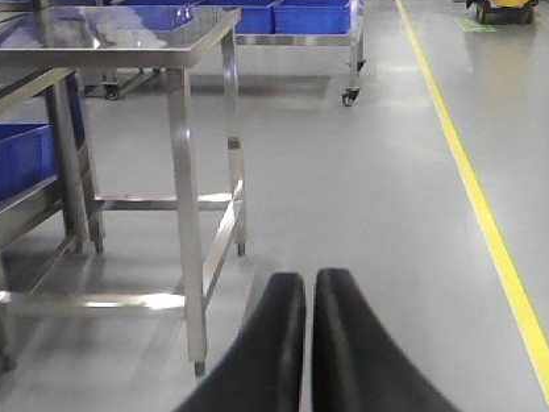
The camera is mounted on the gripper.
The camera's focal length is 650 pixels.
By my estimate, the spot at pixel <349, 221> is 2.3 meters from the camera.
Along the camera's viewing axis, the spot at pixel <403, 188> is 2.5 meters out.
From the lens, the spot at pixel <327, 281> is about 0.1 meters away.
The estimated depth of the spot at pixel <531, 231> from the camera is 2.2 meters.
Relative to the camera, the spot at pixel <390, 212> sits at a depth of 2.3 meters.
In camera coordinates, the spot at pixel <470, 336> has a depth of 1.7 meters.
The spot at pixel <70, 332> sits 1.8 meters from the camera.
From the spot at pixel <70, 332> to the spot at pixel <403, 188> it is 1.3 meters.
